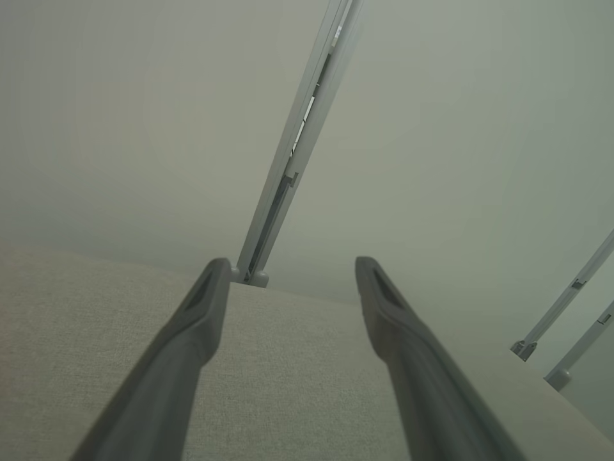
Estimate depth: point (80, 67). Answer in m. 0.532 metres.
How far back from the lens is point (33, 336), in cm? 25.5 centimetres.
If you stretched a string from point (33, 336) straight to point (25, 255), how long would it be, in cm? 15.2 centimetres.
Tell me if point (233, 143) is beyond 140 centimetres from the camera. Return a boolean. False
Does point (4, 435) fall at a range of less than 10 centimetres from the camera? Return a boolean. False
